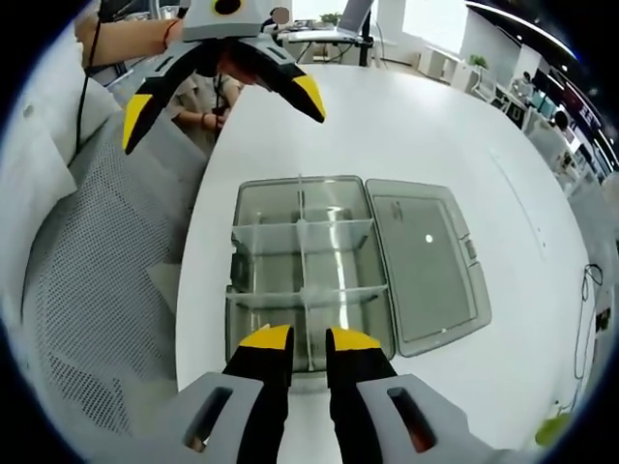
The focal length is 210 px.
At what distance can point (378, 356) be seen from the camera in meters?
0.077

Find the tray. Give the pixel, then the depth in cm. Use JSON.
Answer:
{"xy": [233, 291], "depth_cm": 13.8}

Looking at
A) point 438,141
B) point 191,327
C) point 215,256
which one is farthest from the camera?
point 438,141

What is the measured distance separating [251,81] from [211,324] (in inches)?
10.00

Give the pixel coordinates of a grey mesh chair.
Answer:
[98, 291]

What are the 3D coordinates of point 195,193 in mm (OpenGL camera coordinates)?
(-161, 61, -252)

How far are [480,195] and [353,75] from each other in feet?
1.576

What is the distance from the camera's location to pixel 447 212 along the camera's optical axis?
0.191m

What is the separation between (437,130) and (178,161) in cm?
46.3

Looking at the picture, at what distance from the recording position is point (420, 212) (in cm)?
19.0

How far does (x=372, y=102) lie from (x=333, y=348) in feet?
1.481

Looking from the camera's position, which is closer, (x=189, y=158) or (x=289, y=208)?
(x=289, y=208)

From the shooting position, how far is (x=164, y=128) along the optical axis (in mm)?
195

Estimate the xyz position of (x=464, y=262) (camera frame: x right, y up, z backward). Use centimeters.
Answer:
(15.8, -2.6, -16.5)

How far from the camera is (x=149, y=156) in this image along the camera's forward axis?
0.181m

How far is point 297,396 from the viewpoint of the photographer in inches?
5.32

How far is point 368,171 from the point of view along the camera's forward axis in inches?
9.89

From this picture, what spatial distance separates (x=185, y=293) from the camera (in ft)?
0.581

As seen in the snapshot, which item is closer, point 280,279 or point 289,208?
point 280,279
